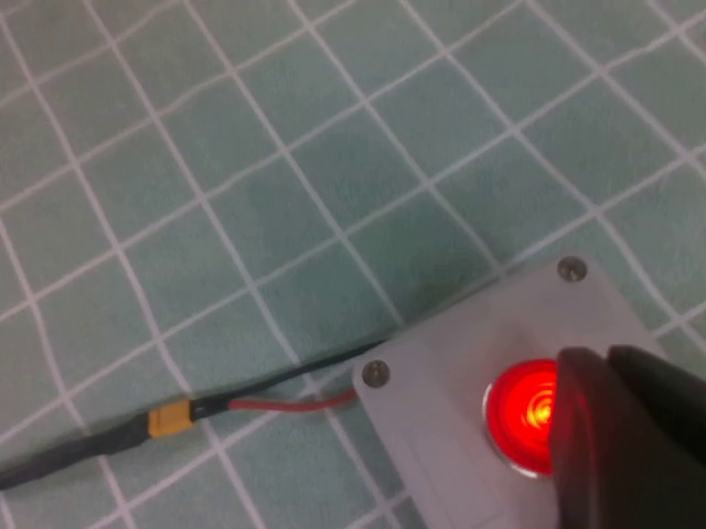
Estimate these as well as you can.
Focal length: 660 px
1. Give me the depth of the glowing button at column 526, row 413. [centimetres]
16.0 cm
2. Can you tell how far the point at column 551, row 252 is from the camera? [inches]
9.7 in
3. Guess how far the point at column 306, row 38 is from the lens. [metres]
0.299 m
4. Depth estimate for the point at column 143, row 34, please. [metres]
0.316 m
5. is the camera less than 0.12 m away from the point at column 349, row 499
no
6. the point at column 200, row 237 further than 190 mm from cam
yes
